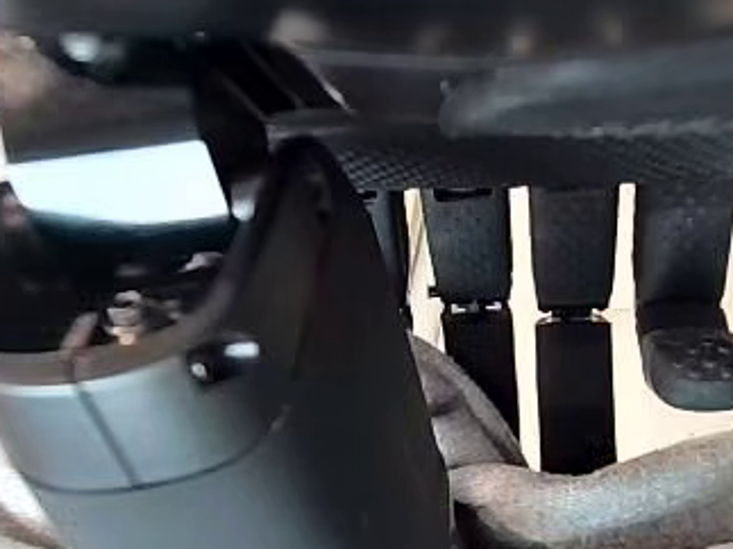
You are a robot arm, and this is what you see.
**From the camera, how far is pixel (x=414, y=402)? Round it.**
approximately 7 cm

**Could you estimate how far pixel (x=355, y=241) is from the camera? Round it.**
approximately 7 cm

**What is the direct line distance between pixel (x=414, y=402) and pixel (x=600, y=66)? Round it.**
approximately 4 cm

